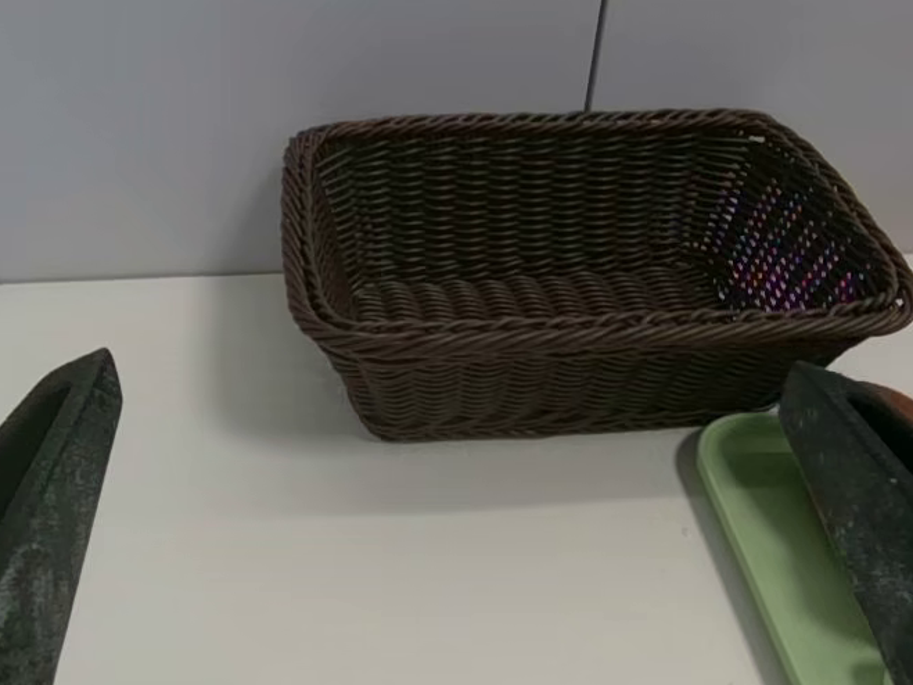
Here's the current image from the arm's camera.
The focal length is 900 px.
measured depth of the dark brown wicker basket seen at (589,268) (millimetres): 580
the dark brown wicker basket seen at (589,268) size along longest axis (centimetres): 30.0
